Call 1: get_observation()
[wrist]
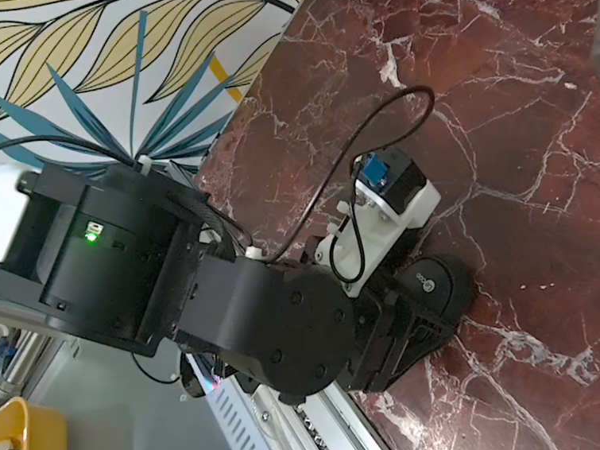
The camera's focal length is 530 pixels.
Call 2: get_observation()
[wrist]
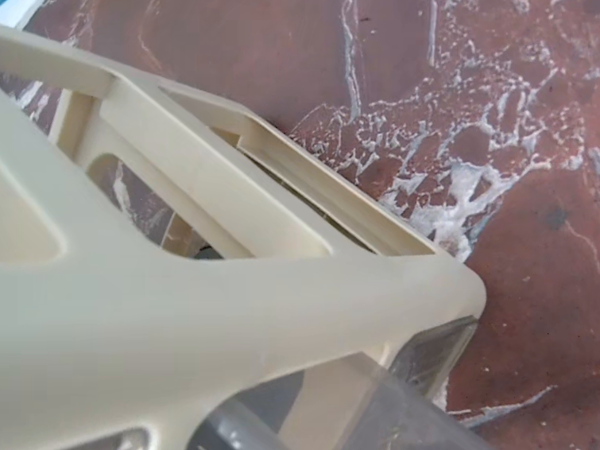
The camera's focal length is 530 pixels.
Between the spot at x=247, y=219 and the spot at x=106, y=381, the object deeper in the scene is the spot at x=247, y=219.
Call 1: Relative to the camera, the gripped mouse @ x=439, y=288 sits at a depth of 16 inches.
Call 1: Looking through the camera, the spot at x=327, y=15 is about 27 inches away.
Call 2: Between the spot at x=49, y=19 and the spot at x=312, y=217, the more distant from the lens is the spot at x=49, y=19.
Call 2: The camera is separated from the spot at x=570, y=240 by 8 inches.
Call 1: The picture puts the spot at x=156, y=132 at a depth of 32 inches.
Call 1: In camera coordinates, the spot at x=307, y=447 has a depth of 19 inches.
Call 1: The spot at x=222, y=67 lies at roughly 32 inches from the camera.
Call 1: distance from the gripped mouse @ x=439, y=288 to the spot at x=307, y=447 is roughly 8 inches
